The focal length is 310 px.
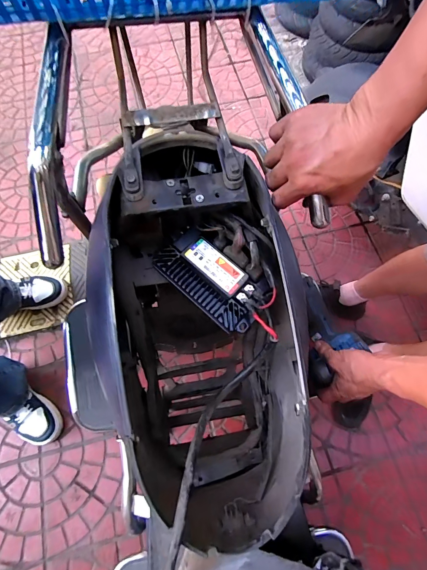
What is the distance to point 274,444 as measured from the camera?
1.658ft

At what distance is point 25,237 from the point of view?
3.783 ft

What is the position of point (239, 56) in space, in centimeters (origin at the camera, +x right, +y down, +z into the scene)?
(12.6, -113.3, 150.8)

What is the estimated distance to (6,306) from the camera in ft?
2.98

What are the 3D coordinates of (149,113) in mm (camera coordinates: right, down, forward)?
(-83, -223, 394)

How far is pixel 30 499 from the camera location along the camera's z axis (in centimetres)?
85.6

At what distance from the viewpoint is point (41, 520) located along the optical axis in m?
0.84

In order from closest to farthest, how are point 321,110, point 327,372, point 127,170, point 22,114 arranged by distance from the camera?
1. point 321,110
2. point 127,170
3. point 327,372
4. point 22,114

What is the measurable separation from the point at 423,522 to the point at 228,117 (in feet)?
5.18

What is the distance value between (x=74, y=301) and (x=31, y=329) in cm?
16.6

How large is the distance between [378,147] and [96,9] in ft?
1.17

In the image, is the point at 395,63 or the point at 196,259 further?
the point at 196,259

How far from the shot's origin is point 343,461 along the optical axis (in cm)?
91.3

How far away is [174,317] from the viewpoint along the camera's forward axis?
599 millimetres

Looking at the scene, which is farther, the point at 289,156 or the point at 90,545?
the point at 90,545

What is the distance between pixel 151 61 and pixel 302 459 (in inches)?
69.89

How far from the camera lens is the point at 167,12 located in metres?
0.36

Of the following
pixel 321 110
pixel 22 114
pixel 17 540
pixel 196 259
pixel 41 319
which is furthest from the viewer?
pixel 22 114

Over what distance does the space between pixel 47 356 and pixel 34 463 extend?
0.30 meters

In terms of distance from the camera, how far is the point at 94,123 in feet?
4.45

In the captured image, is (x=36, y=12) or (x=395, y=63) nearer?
(x=395, y=63)

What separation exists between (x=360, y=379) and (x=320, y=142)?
1.101 feet

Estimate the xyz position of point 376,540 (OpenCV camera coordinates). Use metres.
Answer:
(0.438, 0.685, 0.842)
